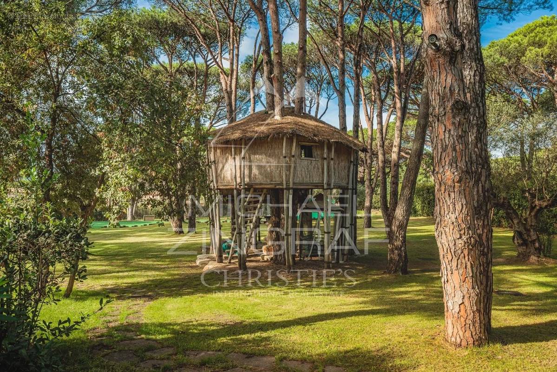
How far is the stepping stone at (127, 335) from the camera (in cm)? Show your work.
Edge pixels: (118, 333), (139, 336)
Real size: about 41.7 cm
Size in pixels = sqrt((139 - 118)^2 + (336 - 333)^2) = 21 px
Focal length: about 400 px
Distance from the camera = focal length * real size / size in pixels = 400 * 41.7 / 21 = 794.3 cm
